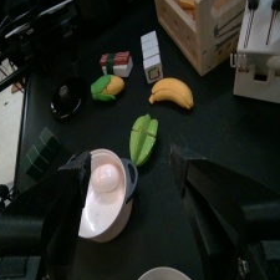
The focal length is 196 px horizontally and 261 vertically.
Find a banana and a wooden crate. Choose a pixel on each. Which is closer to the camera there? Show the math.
Banana: at (170, 92), depth ≈ 36.7 cm
Wooden crate: at (209, 15), depth ≈ 31.2 cm
Comparison: 31.2 < 36.7
Closer to the camera: wooden crate
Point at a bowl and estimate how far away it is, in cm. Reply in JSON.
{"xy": [106, 199], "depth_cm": 34.1}
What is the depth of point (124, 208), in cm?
29.1
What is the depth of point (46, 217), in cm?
7.3
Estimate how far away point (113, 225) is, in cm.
28.0
